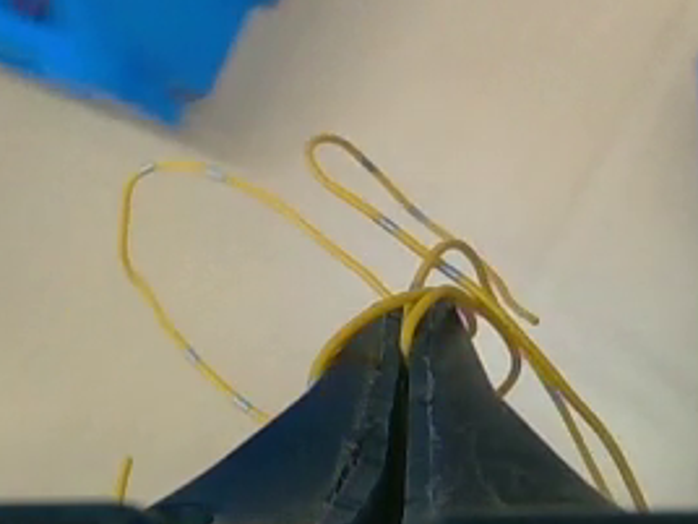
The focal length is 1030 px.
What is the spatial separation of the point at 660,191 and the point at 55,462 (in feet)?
0.752

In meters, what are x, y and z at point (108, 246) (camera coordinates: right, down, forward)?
(-0.089, -0.006, 0.394)

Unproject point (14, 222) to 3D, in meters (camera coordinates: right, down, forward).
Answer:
(-0.130, -0.016, 0.416)

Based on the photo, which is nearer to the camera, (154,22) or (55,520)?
(55,520)

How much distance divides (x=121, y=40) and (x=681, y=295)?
18.7 centimetres

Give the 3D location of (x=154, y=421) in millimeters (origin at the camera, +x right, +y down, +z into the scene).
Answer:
(-66, 54, 365)

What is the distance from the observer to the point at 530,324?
314 mm

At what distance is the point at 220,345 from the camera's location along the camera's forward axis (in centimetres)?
36.1

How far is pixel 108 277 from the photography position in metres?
0.390

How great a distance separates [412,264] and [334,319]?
0.032 m

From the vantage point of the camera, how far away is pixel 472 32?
348 mm

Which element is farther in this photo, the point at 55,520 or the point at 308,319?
the point at 308,319

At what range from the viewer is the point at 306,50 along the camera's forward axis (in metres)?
0.376

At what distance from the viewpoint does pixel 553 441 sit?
0.303 meters

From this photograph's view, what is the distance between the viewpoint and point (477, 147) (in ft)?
1.103

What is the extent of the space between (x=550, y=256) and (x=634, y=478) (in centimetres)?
7.1

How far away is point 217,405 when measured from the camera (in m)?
0.356

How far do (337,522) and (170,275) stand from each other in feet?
1.020

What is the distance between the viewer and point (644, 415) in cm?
29.3

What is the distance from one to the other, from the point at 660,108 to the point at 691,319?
0.067 metres
